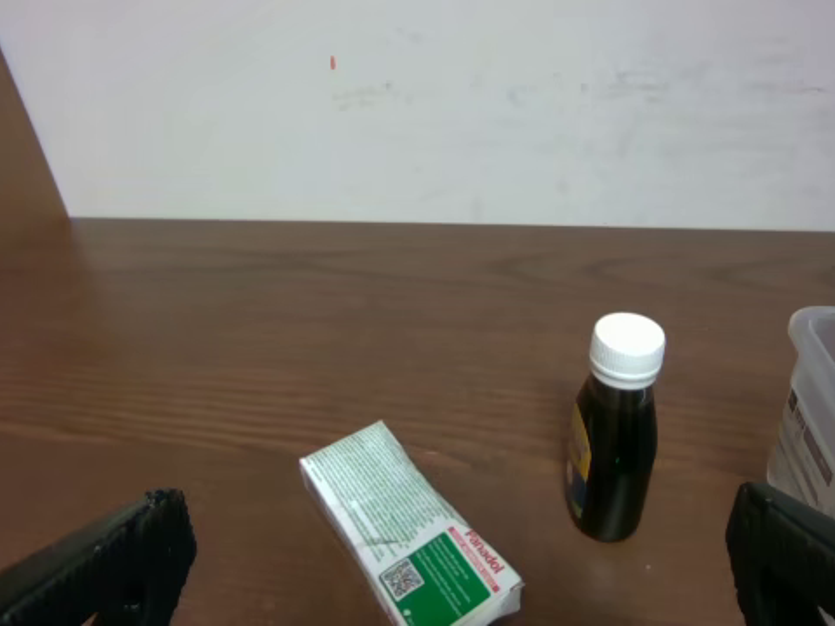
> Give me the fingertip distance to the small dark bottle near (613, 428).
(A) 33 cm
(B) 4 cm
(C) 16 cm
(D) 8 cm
(C) 16 cm
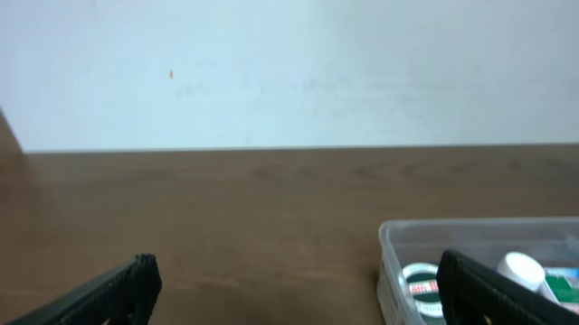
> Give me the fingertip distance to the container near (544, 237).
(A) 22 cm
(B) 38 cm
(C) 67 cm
(B) 38 cm
